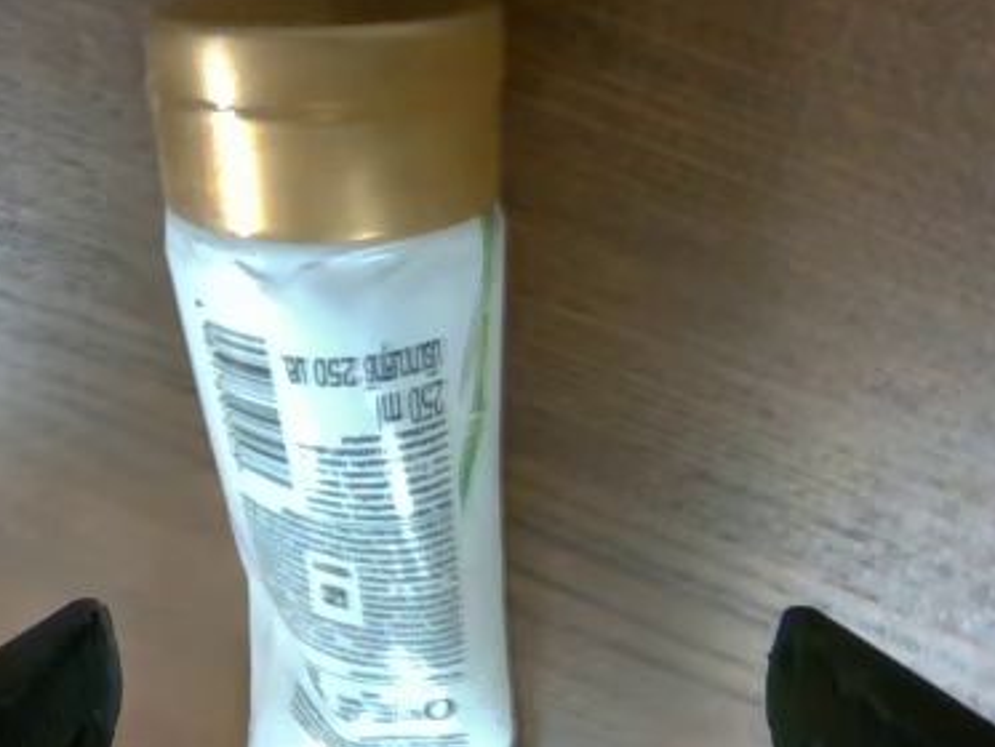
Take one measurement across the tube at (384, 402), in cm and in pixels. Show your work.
Actual size ≈ 4.5 cm
Endpoints: (203, 409), (497, 399)
Size in pixels = √((497 - 203)² + (409 - 399)²) = 294 px
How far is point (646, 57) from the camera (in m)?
0.133
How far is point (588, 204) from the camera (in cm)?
14.5
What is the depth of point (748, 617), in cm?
17.3
